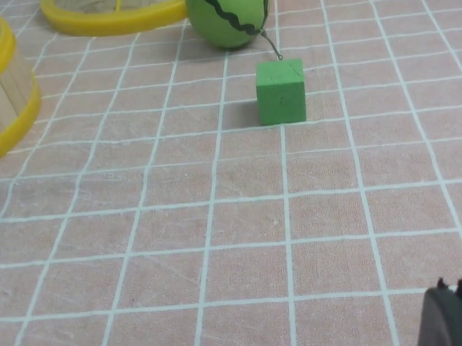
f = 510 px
Query: The green cube at (280, 76) and the green ball at (226, 13): which one is nearer to the camera? Tell me briefly.
Result: Should be the green cube.
Query: How wide does the green cube at (280, 76) measure in centimetres? Answer in a sentence.
Result: I'd say 3.6 centimeters.
